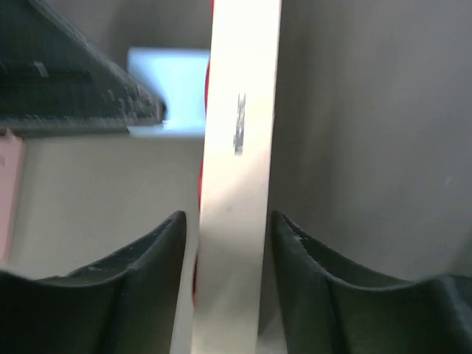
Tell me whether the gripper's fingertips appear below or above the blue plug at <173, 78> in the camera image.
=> The gripper's fingertips appear below the blue plug at <173, 78> in the camera image.
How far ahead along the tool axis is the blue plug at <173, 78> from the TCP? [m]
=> Roughly 0.049 m ahead of the tips.
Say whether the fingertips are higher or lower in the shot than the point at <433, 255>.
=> The fingertips are higher in the shot.
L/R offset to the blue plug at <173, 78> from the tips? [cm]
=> Just about 2.7 cm left.
